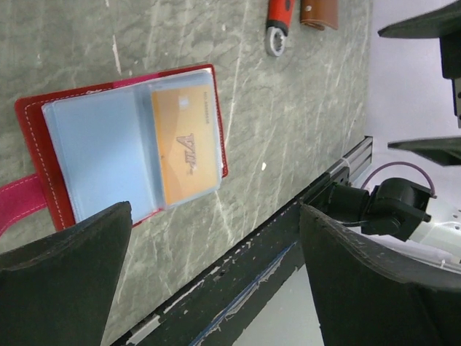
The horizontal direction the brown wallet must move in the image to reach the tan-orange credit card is left.
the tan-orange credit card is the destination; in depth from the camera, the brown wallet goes closer
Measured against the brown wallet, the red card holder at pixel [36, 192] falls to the left in the image.
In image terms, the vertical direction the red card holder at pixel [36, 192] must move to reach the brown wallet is up.
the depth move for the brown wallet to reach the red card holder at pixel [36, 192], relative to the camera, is closer
